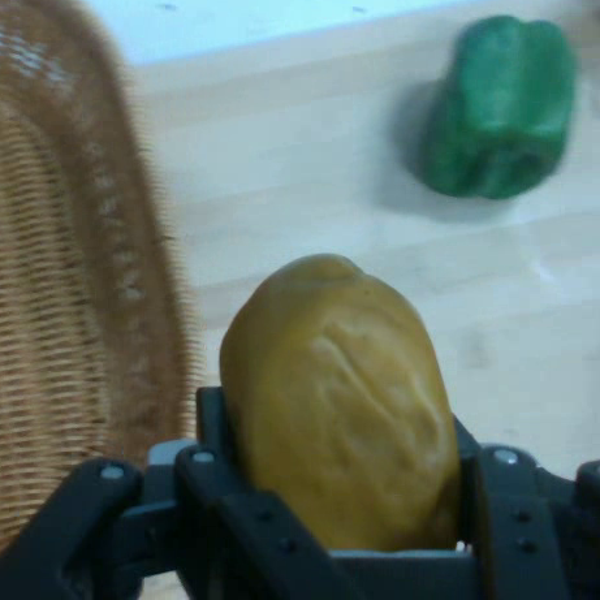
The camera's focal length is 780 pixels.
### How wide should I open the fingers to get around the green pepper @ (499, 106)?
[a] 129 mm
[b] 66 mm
b

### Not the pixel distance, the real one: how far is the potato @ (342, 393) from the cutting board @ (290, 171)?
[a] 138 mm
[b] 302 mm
b

